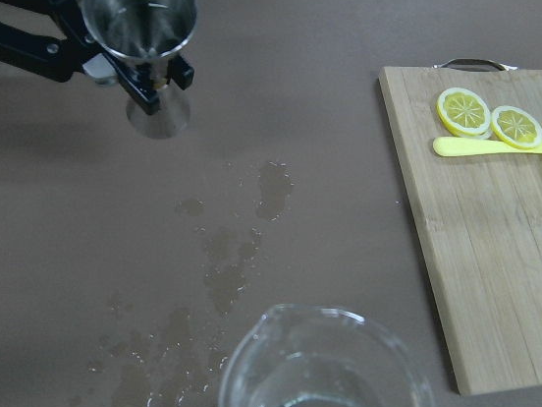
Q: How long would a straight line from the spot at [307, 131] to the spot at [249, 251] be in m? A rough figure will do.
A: 0.14 m
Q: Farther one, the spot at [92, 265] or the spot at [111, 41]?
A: The spot at [92, 265]
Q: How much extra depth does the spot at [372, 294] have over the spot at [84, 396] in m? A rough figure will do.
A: 0.07 m
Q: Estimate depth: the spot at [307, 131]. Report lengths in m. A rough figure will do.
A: 0.46 m
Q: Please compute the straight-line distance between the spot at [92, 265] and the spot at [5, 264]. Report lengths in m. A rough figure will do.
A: 0.07 m
